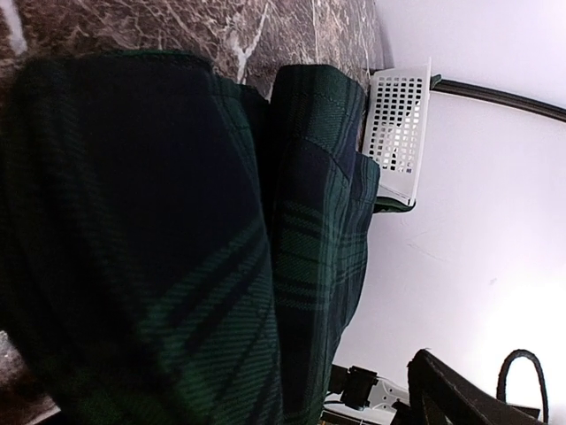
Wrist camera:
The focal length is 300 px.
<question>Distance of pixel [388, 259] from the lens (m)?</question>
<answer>Roughly 0.779 m.</answer>
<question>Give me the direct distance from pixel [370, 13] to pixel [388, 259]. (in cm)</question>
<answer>Roughly 60.4 cm.</answer>
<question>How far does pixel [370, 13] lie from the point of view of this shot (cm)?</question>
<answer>Roughly 41.4 cm.</answer>
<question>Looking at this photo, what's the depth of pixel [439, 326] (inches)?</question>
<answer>Roughly 27.7 in.</answer>
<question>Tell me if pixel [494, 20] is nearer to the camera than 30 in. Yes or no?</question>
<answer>Yes.</answer>
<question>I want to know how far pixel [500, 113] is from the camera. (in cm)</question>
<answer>Roughly 66.6 cm.</answer>
